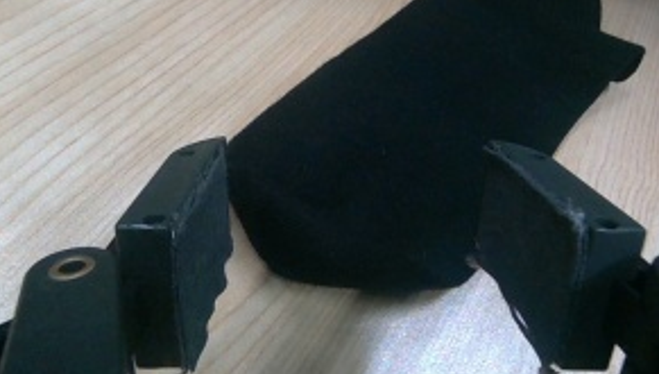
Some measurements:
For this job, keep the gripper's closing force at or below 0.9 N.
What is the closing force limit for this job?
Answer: The closing force limit is 0.9 N.
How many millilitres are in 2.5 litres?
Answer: 2500 millilitres
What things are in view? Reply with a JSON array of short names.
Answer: ["black fabric item", "gripper jaws", "wood-grain surface"]
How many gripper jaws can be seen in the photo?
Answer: Two gripper jaws can be seen.
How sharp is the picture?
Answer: Slightly soft and grainy
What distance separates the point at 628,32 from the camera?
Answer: 24.0cm
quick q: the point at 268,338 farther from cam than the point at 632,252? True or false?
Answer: true
